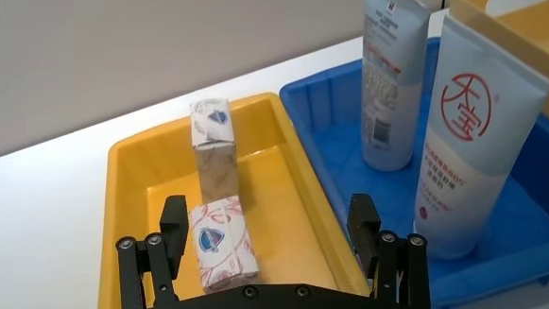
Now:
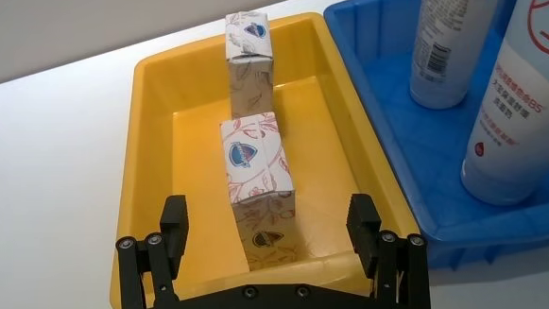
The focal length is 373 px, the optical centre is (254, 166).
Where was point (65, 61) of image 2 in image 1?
[39, 142]
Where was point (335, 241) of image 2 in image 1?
hidden
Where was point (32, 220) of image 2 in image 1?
[8, 307]
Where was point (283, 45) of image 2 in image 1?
[246, 121]
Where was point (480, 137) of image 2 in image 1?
[422, 202]
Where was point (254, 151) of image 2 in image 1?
[221, 236]
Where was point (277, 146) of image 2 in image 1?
[242, 230]
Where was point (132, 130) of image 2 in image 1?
[107, 214]
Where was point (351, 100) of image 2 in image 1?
[308, 175]
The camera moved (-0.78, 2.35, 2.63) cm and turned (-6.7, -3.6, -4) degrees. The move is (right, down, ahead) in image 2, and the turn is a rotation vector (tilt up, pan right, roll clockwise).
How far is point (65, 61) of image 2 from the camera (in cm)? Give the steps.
Match in image 1: (39, 142)
Lens distortion: small
Without the rotation = (39, 142) rotated by (6.7, 3.6, 4) degrees = (70, 85)
Shift in y = 85 - 61 = 24 px
Pixels from centre = 85 - 166 = -81 px
Depth = (focal length * move down - pixels from centre * move ahead) / shift = (373 * 2.35 - (-81) * 2.63) / 24 = (876.55 - (-213.03)) / 24 = 1089.58 / 24 = 45.4 cm
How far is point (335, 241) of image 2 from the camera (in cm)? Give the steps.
Match in image 1: hidden, so can't triangulate
Estimated depth ~ 27.8 cm
